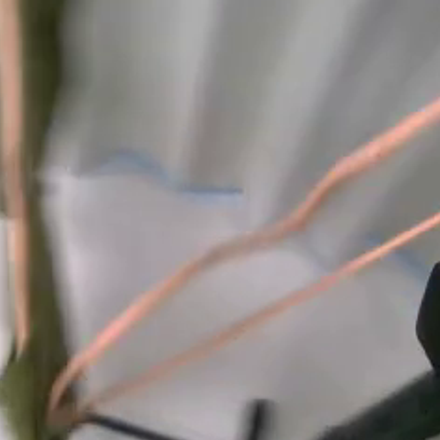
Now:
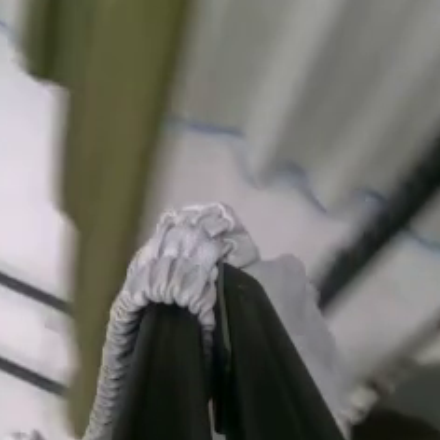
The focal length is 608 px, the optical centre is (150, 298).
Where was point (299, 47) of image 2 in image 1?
[294, 133]
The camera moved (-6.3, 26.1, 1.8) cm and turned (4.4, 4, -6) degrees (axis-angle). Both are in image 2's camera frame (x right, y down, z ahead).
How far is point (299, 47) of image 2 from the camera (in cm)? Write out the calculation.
Same point in image 1: (294, 133)
Lens distortion: small
Corrected for the turn = (294, 133) rotated by (-4.4, -4, 6) degrees = (261, 197)
Shift in y = 197 - 47 = 150 px
Pixels from centre = 197 - 298 = -101 px
Depth = (focal length * move down - pixels from centre * move ahead) / shift = (608 * 26.1 - (-101) * 1.8) / 150 = (15868.8 - (-181.8)) / 150 = 16050.6 / 150 = 107.0 cm
